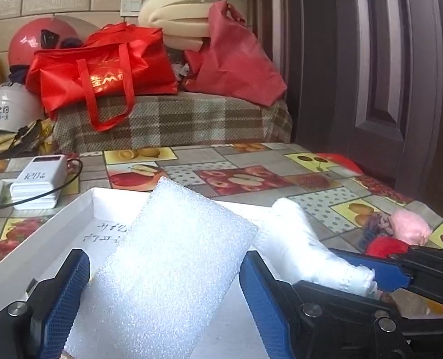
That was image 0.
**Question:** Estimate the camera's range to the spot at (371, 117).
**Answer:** about 84 centimeters

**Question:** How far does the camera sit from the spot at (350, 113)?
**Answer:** about 92 centimeters

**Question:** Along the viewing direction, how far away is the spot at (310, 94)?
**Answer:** about 92 centimeters

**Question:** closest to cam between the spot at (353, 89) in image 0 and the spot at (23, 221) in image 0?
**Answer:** the spot at (23, 221) in image 0

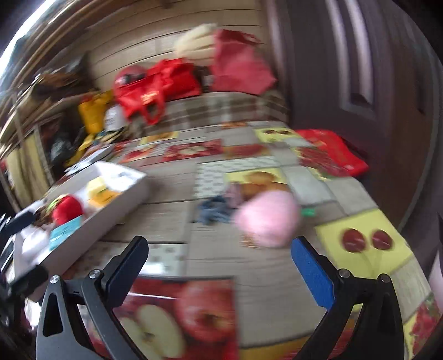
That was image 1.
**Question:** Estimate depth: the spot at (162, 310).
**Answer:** about 12 centimeters

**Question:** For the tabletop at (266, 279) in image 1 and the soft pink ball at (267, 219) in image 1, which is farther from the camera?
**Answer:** the soft pink ball

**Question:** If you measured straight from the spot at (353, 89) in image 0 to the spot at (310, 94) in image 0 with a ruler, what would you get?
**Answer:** about 17 centimeters

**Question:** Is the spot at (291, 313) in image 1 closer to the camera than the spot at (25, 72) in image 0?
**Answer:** yes

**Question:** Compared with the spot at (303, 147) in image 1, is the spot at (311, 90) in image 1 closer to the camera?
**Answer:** no

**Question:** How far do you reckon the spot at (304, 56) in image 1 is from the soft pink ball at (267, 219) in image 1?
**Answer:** about 76 centimeters

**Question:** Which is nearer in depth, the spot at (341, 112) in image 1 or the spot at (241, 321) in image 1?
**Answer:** the spot at (241, 321) in image 1

